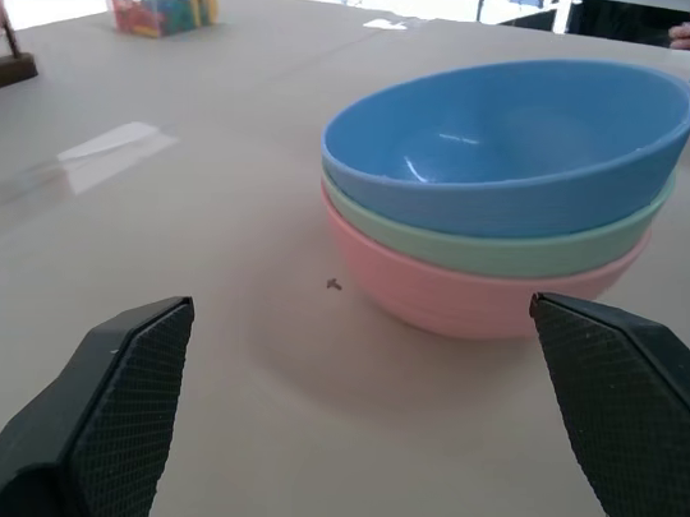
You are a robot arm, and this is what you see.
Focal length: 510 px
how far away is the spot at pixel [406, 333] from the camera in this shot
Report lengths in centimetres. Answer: 22.1 cm
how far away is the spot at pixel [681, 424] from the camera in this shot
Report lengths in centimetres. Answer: 6.3 cm
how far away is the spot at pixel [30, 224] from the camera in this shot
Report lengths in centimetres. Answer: 29.5 cm
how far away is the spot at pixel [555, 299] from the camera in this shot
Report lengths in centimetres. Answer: 9.8 cm
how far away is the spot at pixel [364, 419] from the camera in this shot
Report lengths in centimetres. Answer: 18.6 cm
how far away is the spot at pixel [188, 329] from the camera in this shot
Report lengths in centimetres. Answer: 9.9 cm
